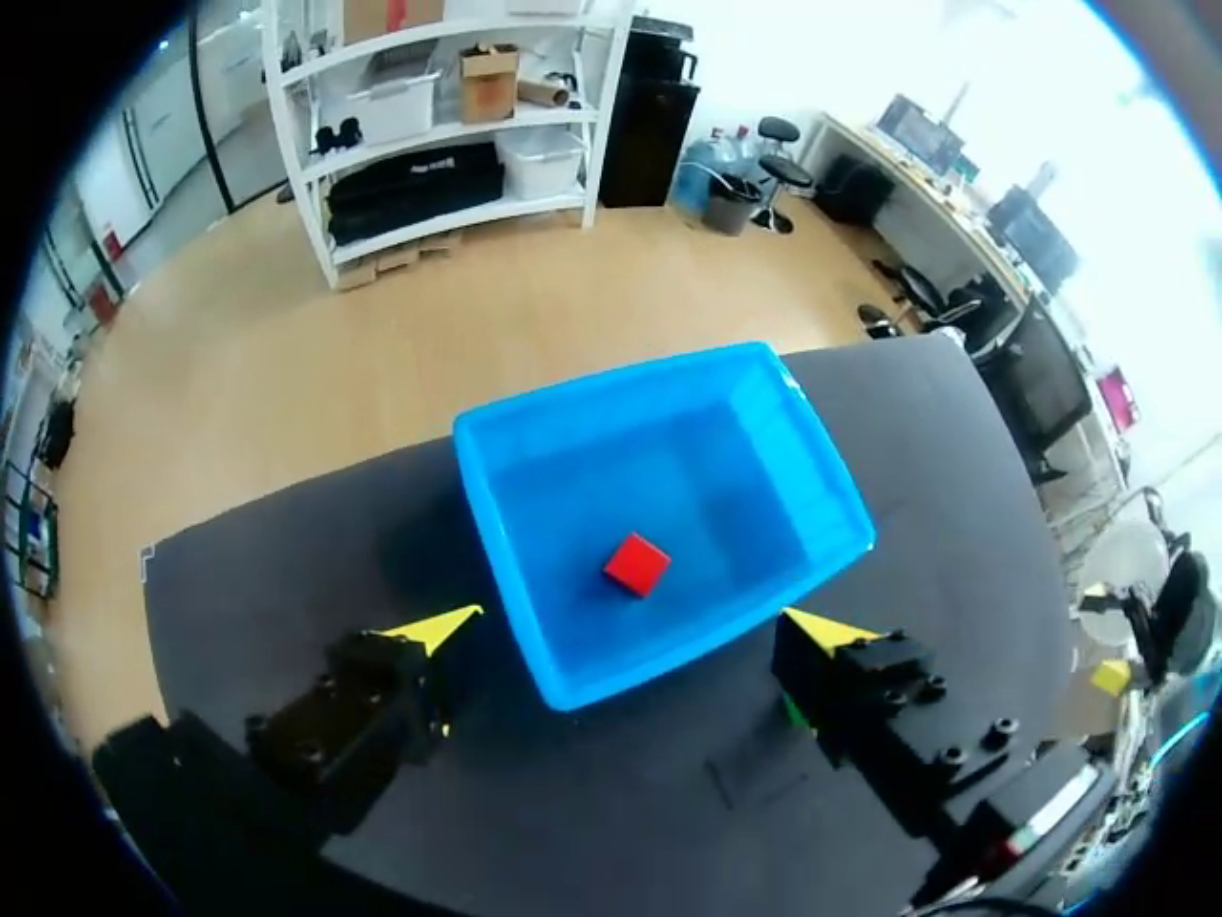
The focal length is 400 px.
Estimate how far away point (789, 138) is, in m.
1.457
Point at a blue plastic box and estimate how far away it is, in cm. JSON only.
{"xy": [701, 453], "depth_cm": 30.9}
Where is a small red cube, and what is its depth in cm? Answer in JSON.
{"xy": [638, 564], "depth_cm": 23.5}
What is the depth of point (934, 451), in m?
0.376
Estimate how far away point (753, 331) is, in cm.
141.5
